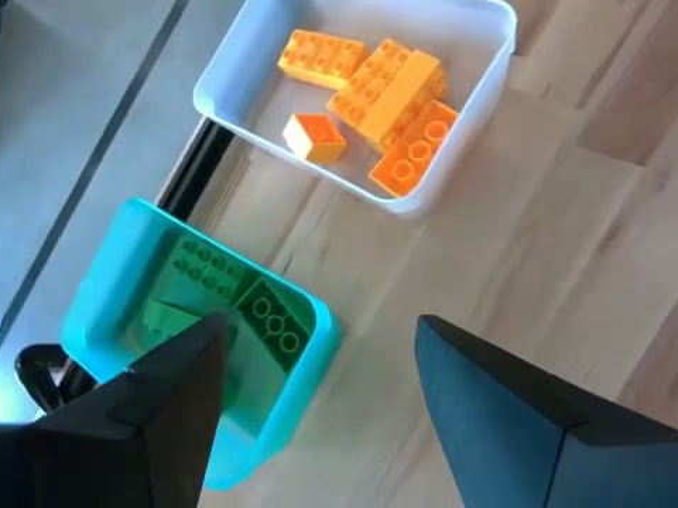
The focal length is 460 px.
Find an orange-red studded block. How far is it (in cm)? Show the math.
Position in the image: (351, 103)
Edge pixels: (340, 119), (395, 42)
Apparent size = √((395 − 340)² + (119 − 42)²) = 95 px
Actual size ≈ 6.3 cm
Depth = focal length × actual size ÷ apparent size = 460 × 6.3 ÷ 95 = 30.5 cm
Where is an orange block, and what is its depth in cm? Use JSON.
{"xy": [322, 57], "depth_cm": 33.9}
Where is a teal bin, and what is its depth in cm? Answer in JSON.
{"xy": [165, 277], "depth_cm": 39.1}
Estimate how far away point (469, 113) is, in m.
0.252
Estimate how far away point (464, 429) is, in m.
0.084
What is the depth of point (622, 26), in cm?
27.6
